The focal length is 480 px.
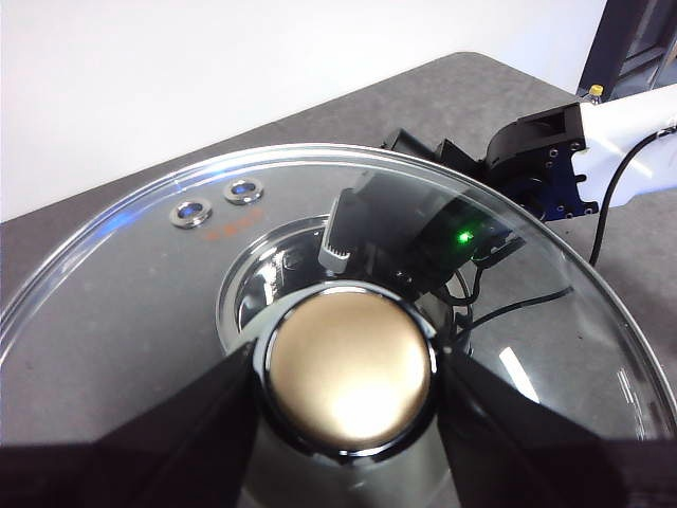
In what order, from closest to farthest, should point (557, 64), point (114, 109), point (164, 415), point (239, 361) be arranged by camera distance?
point (164, 415) < point (239, 361) < point (114, 109) < point (557, 64)

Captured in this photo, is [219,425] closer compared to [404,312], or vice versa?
[219,425]

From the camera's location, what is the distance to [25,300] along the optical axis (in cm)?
19.3

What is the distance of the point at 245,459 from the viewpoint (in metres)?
0.110

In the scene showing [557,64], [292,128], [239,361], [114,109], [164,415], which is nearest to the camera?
[164,415]

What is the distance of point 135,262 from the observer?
215mm

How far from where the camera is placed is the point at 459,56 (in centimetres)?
120.1

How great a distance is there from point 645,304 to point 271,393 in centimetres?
66.3

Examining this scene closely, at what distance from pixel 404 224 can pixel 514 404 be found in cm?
15.4

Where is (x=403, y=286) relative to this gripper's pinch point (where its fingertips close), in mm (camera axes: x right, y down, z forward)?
(28, -11, 103)

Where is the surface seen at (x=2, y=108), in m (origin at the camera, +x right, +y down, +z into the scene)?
(-0.456, -0.194, 0.638)

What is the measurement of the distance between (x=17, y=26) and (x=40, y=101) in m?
0.098

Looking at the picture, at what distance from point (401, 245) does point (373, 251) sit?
0.57 inches

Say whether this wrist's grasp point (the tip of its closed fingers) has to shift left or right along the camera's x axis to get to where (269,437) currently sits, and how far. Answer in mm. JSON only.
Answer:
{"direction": "left", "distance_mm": 19}

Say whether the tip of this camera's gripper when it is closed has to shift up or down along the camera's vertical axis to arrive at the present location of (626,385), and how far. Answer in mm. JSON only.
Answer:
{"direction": "down", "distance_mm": 23}

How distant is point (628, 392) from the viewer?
18.2 centimetres

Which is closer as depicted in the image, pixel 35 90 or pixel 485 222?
pixel 485 222

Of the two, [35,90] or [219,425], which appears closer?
[219,425]

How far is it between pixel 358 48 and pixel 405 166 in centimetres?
83.1

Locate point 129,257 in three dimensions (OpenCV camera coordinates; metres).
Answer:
(-0.097, 0.001, 0.216)

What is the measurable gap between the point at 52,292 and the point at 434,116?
889 mm

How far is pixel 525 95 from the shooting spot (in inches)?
41.27

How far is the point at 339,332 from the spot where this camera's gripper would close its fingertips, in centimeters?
2.2

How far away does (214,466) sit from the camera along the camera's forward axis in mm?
92

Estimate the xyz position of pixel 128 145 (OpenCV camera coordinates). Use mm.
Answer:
(-351, -176, 780)

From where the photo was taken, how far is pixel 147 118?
0.775m

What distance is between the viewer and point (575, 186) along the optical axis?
0.368m
